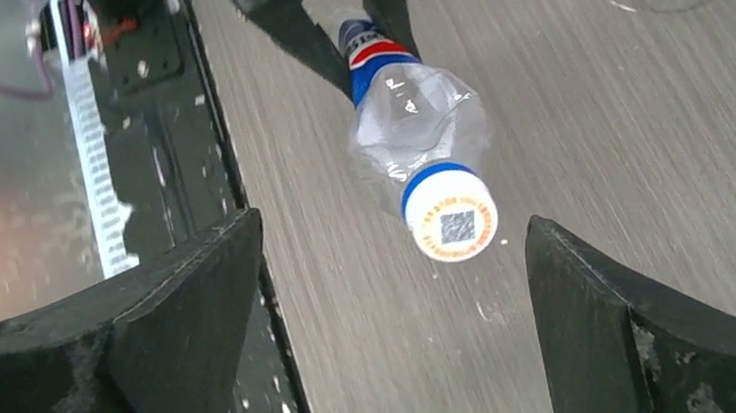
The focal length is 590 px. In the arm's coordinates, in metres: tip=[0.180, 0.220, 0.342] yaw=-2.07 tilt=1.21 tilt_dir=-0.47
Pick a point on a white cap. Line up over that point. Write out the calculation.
White cap: pixel (447, 208)
Going straight down, the gripper lands at: (433, 315)
Error right in the picture ≈ 0.014 m
Error up in the picture ≈ 0.016 m
Picture right, in the arm's axes = (cos(yaw), sin(yaw)) = (cos(-2.07), sin(-2.07)) = (-0.479, -0.878)
Picture up, in the arm's axes = (-sin(yaw), cos(yaw)) = (0.878, -0.479)
Move = error right × picture right + error up × picture up = 0.014 × (-0.479, -0.878) + 0.016 × (0.878, -0.479) = (0.007, -0.020) m
Goal = tip + move = (0.180, 0.220) + (0.007, -0.020) = (0.187, 0.200) m
Length of the move = √(0.007² + (-0.020)²) = 0.021 m
Lined up already (within 0.02 m)? 0.021 ≥ 0.02, so no
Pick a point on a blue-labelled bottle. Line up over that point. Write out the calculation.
Blue-labelled bottle: pixel (420, 130)
Going straight down, the gripper lands at: (433, 315)
Error right in the picture ≈ 0.003 m
Error up in the picture ≈ 0.059 m
Picture right, in the arm's axes = (cos(yaw), sin(yaw)) = (cos(-2.07), sin(-2.07)) = (-0.479, -0.878)
Picture up, in the arm's axes = (-sin(yaw), cos(yaw)) = (0.878, -0.479)
Move = error right × picture right + error up × picture up = 0.003 × (-0.479, -0.878) + 0.059 × (0.878, -0.479) = (0.050, -0.031) m
Goal = tip + move = (0.180, 0.220) + (0.050, -0.031) = (0.230, 0.189) m
Length of the move = √(0.050² + (-0.031)²) = 0.059 m
Lined up already (within 0.02 m)? 0.059 ≥ 0.02, so no
